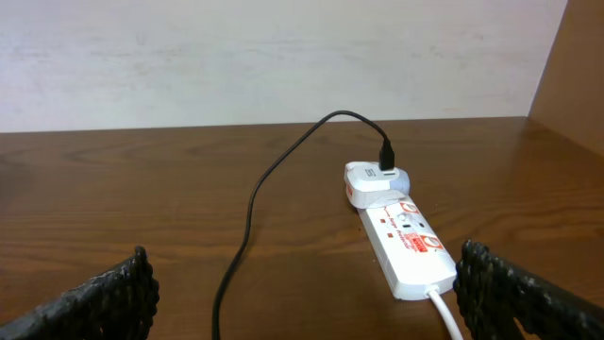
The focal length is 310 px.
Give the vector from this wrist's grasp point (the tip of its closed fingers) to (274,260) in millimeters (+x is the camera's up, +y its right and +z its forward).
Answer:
(-61, -26, 226)

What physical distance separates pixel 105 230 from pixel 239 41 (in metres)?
0.37

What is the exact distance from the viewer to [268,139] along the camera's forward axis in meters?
0.56

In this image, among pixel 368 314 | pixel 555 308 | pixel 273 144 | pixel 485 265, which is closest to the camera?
pixel 555 308

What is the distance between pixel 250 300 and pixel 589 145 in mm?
642

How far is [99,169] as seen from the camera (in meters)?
0.47

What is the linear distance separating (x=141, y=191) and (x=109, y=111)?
9.81 inches

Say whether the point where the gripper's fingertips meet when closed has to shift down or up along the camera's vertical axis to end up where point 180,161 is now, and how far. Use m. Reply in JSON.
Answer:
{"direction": "up", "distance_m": 0.047}

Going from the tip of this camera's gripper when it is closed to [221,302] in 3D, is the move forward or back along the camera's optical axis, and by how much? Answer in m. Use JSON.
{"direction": "forward", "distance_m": 0.182}

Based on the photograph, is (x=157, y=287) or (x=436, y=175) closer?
(x=157, y=287)

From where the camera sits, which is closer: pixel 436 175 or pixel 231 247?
pixel 231 247

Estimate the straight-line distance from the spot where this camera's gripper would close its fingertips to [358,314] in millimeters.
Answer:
203

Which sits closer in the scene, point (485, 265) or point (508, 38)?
point (485, 265)

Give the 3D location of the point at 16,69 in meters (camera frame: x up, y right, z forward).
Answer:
(0.171, -0.489, 0.525)

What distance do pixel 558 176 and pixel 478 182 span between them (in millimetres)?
134

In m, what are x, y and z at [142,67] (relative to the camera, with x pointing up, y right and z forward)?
(0.180, -0.281, 0.543)

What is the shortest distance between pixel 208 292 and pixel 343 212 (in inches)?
7.20

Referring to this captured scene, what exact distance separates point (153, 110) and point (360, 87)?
1.326 feet

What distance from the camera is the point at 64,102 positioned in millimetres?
561

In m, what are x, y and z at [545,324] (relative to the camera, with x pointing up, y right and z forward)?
(-0.033, 0.052, 0.064)

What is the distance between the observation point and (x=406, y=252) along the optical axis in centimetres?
29.6

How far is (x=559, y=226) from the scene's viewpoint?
0.37 meters

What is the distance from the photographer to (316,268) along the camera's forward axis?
31.1cm

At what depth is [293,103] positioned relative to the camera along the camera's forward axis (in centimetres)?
60.6

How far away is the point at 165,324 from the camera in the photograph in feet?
0.85

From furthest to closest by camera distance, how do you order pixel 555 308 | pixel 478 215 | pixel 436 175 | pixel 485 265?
pixel 436 175, pixel 478 215, pixel 485 265, pixel 555 308

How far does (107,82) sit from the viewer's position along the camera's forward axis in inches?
21.64
